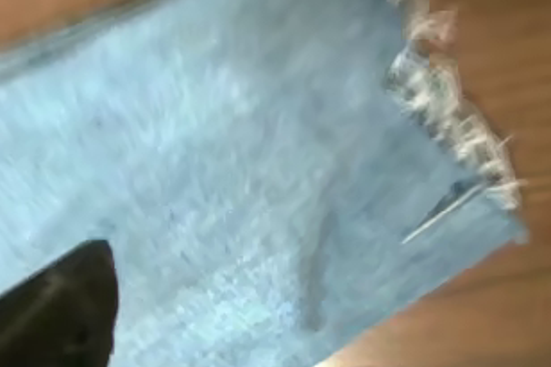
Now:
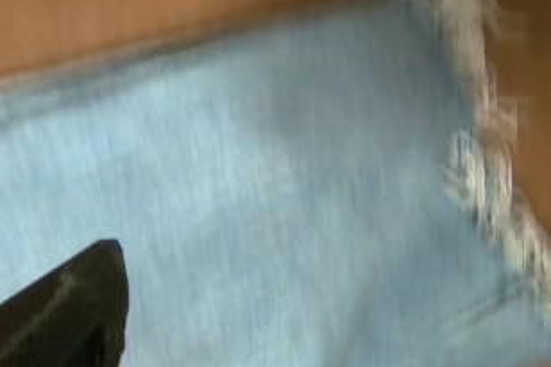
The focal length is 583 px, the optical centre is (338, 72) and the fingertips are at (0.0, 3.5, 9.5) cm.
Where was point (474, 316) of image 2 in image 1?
[433, 206]
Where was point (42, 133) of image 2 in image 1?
[13, 95]
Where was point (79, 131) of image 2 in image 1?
[48, 89]
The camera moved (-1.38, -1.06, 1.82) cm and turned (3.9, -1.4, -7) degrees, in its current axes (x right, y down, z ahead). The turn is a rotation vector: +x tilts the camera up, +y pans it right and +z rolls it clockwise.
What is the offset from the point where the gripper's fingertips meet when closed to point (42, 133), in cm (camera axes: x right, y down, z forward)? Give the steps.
Match in image 1: (13, 95)
Lens distortion: small
Without the rotation = (13, 95) rotated by (-3.9, 1.4, 7) degrees = (28, 96)
Disparity in y = 96 - 133 = -37 px
Pixels from centre = 96 - 72 = 24 px
Depth = (focal length * move down - pixels from centre * move ahead) / disparity = (583 * (-1.06) - 24 * 1.82) / (-37) = (-617.98 - 43.68) / (-37) = -661.66 / (-37) = 17.9 cm
Right of the camera = (x - centre x) * depth / focal length = (42 - 338) * 17.9 / 583 = -9.1 cm
Down from the camera = (y - centre y) * depth / focal length = (133 - 72) * 17.9 / 583 = 1.9 cm
From the fingertips = (right, down, depth) - fingertips = (-9.1, 1.9, 17.9) - (0.0, 3.5, 9.5) = (-9.1, -1.6, 8.4) cm
Between the fingers? no
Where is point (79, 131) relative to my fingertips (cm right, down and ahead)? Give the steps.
Match in image 1: (48, 89)
Lens distortion: small
Without the rotation = (48, 89) rotated by (-3.9, 1.4, 7) degrees = (63, 94)
Disparity in y = 94 - 131 = -37 px
Pixels from centre = 94 - 72 = 22 px
Depth = (focal length * move down - pixels from centre * move ahead) / disparity = (583 * (-1.06) - 22 * 1.82) / (-37) = (-617.98 - 40.04) / (-37) = -658.02 / (-37) = 17.8 cm
Right of the camera = (x - centre x) * depth / focal length = (79 - 338) * 17.8 / 583 = -7.9 cm
Down from the camera = (y - centre y) * depth / focal length = (131 - 72) * 17.8 / 583 = 1.8 cm
From the fingertips = (right, down, depth) - fingertips = (-7.9, 1.8, 17.8) - (0.0, 3.5, 9.5) = (-7.9, -1.7, 8.3) cm
Between the fingers? no
